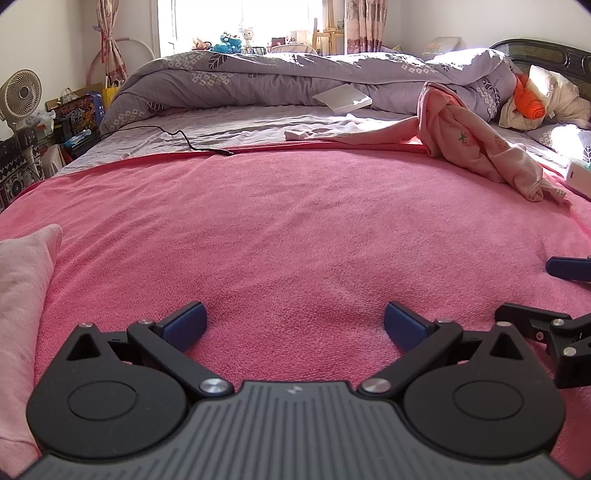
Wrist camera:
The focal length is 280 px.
Pixel (365, 201) is at a depth of 26.2 centimeters.
A string stretched from pixel (378, 338) to pixel (321, 26) would measure 256.7 centimeters.
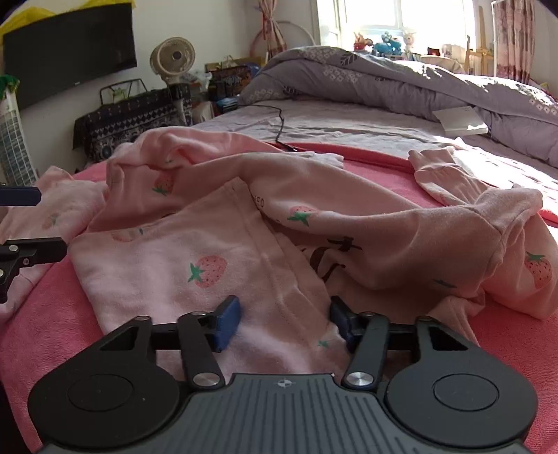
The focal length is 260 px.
Pixel (148, 79) is at a depth of 139.0 centimeters.
A string stretched from pixel (243, 47) to pixel (242, 300) would measure 279.8 centimeters.
